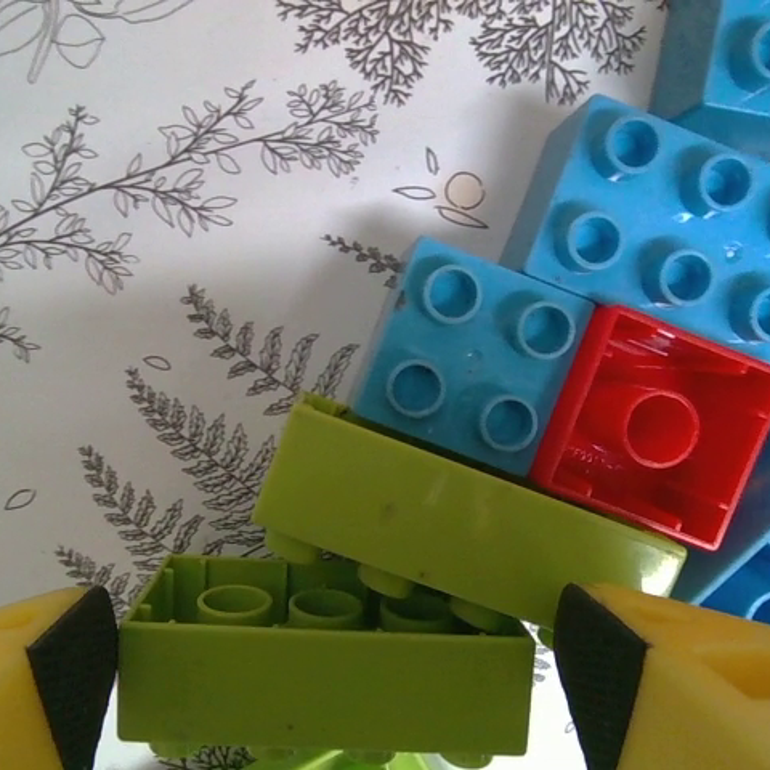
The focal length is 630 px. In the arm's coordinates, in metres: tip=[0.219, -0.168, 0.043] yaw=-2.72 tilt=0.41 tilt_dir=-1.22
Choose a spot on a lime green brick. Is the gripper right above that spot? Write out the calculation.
Lime green brick: at (320, 688)
Spot straight below the gripper: (336, 607)
Gap right in the picture ≈ -0.003 m
Gap up in the picture ≈ -0.011 m
Picture right, in the arm's axes = (cos(yaw), sin(yaw)) = (cos(-2.72), sin(-2.72)) = (-0.912, -0.409)
Picture up, in the arm's axes = (-sin(yaw), cos(yaw)) = (0.409, -0.912)
Move = gap right · picture right + gap up · picture up = -0.003 · (-0.912, -0.409) + (-0.011) · (0.409, -0.912) = (-0.002, 0.011) m
Goal = tip + move = (0.219, -0.168) + (-0.002, 0.011) = (0.217, -0.157) m
Distance to move = √((-0.002)² + 0.011²) = 0.011 m
Lined up (within 0.02 m)? 0.011 < 0.02, so yes
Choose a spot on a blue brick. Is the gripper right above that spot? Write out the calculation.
Blue brick: at (480, 360)
Spot straight below the gripper: (336, 607)
Gap right in the picture ≈ 0.023 m
Gap up in the picture ≈ 0.038 m
Picture right, in the arm's axes = (cos(yaw), sin(yaw)) = (cos(-2.72), sin(-2.72)) = (-0.912, -0.409)
Picture up, in the arm's axes = (-sin(yaw), cos(yaw)) = (0.409, -0.912)
Move = gap right · picture right + gap up · picture up = 0.023 · (-0.912, -0.409) + 0.038 · (0.409, -0.912) = (-0.005, -0.044) m
Goal = tip + move = (0.219, -0.168) + (-0.005, -0.044) = (0.214, -0.212) m
Distance to move = √((-0.005)² + (-0.044)²) = 0.044 m
Lined up (within 0.02 m)? 0.044 ≥ 0.02, so no
